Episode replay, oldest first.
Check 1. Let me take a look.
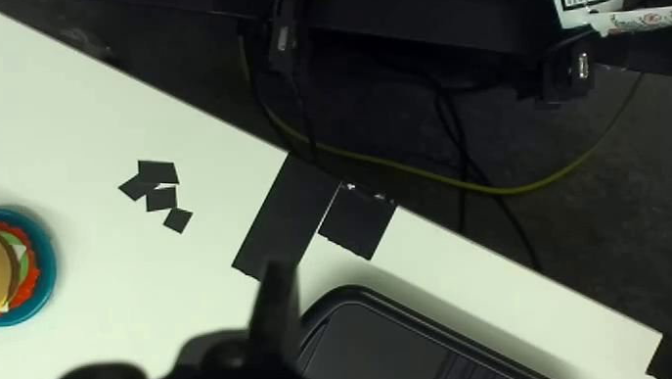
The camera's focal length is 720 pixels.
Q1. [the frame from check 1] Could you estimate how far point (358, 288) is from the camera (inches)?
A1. 22.8

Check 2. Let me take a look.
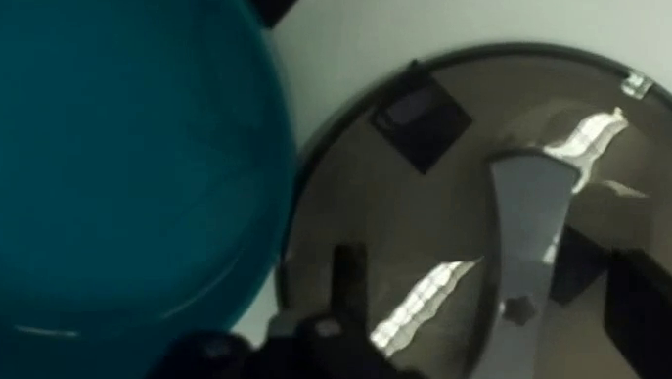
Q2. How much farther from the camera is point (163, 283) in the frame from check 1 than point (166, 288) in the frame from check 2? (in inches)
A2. 16.9

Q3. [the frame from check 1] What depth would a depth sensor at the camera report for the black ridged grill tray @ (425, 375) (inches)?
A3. 23.0

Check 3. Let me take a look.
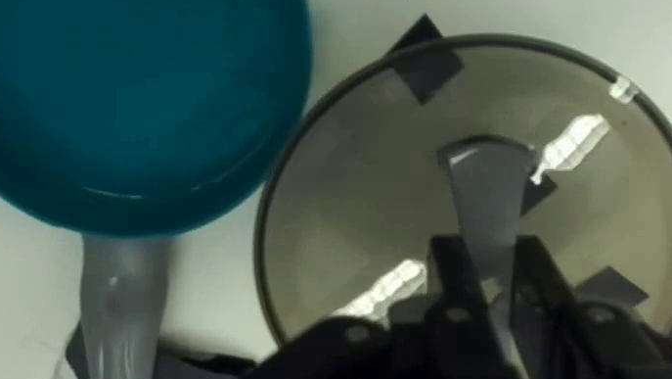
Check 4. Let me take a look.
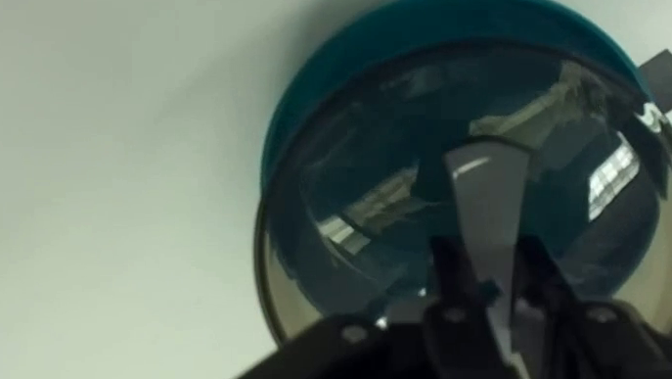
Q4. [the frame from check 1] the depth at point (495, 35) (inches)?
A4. 22.3

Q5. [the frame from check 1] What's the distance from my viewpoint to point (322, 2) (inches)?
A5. 22.7

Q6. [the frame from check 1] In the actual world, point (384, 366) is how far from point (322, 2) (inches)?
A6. 11.8

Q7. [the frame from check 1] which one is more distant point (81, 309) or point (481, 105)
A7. point (481, 105)

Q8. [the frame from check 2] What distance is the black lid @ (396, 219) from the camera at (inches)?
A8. 6.8

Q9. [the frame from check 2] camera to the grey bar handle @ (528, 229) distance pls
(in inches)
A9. 6.7

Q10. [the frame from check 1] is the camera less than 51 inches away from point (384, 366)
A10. yep

